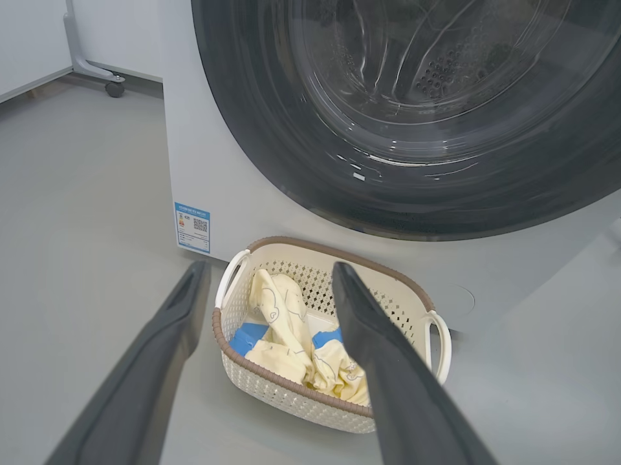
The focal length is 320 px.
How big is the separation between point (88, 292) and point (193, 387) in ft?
0.819

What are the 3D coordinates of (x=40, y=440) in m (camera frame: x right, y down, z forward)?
(-0.337, 0.263, 0.354)

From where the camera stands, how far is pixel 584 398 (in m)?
0.603

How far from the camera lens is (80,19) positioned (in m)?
0.902

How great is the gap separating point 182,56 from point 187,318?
0.372 m

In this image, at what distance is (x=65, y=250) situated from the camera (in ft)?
1.807

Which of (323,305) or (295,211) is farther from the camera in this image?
(323,305)

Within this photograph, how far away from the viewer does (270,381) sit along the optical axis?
1.152 feet

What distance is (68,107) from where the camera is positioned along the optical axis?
0.924 m

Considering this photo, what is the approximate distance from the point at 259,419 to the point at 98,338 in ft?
0.898

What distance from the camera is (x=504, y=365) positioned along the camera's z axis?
2.008 feet

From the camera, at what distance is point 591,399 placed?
0.603 metres

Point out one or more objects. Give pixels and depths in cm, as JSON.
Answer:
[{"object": "washing machine", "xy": [206, 162], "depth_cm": 44.6}, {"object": "drum", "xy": [442, 74], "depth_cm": 37.4}, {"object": "glossy black round door", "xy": [258, 142], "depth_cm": 38.4}]

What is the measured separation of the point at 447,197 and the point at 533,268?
0.195 m

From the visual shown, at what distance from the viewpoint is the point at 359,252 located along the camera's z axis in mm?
516

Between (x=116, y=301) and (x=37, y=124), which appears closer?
(x=116, y=301)

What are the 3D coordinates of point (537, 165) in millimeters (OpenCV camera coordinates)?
(233, -70, 352)

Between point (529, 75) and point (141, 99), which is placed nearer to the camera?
point (529, 75)
